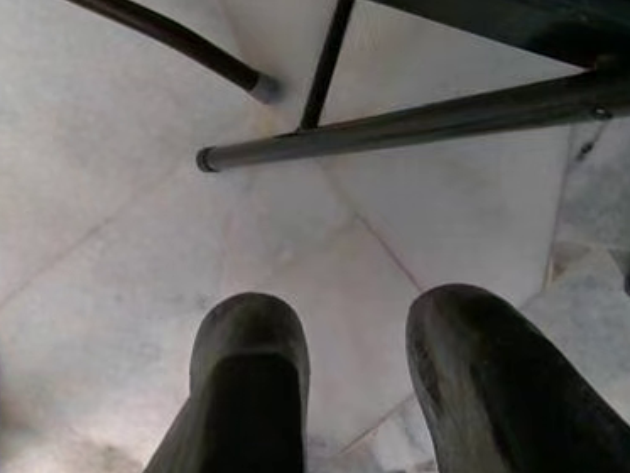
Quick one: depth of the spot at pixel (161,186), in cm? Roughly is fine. 67cm
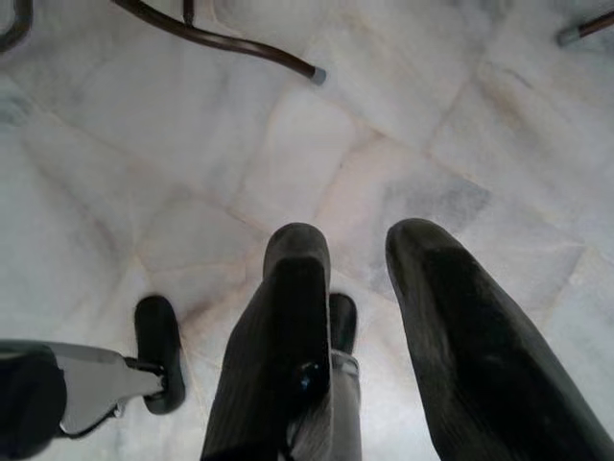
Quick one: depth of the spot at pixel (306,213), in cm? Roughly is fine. 67cm
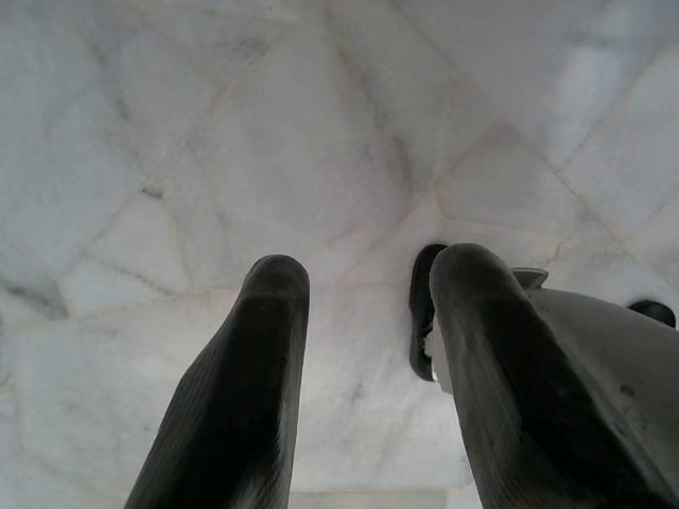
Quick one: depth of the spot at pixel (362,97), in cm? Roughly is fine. 61cm
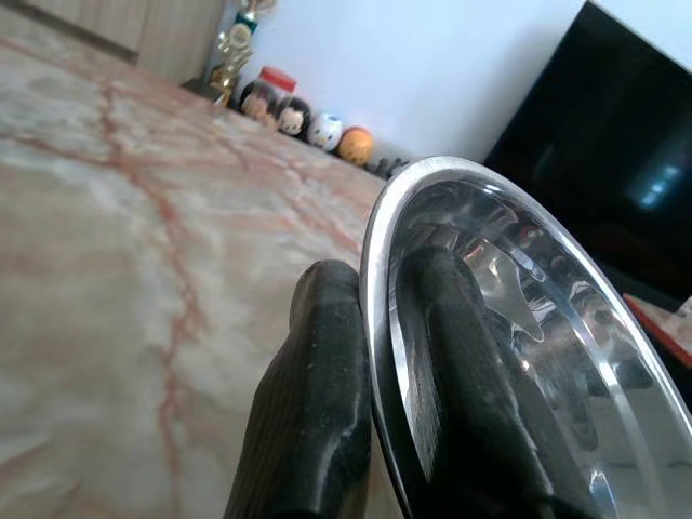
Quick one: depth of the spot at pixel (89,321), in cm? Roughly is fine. 23cm
